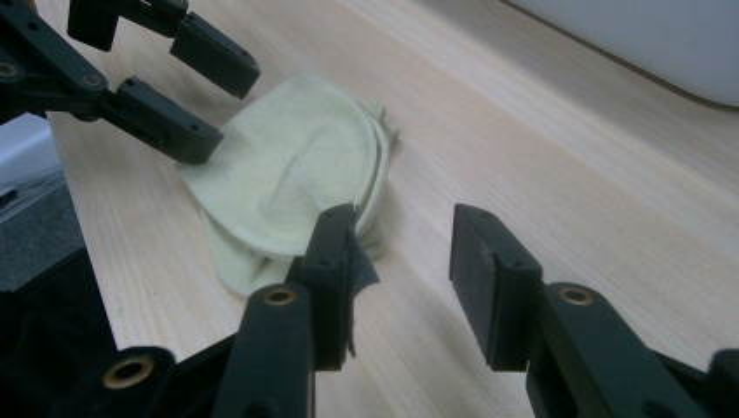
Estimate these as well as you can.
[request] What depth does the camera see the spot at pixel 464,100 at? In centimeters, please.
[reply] approximately 18.3 centimeters
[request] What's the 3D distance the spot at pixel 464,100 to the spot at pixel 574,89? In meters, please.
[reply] approximately 0.050 meters
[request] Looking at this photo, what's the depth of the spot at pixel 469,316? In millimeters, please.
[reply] approximately 87 millimeters
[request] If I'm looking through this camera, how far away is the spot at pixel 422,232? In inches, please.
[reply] approximately 5.9 inches
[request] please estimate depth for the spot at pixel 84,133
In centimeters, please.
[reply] approximately 22.1 centimeters
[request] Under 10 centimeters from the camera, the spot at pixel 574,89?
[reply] no
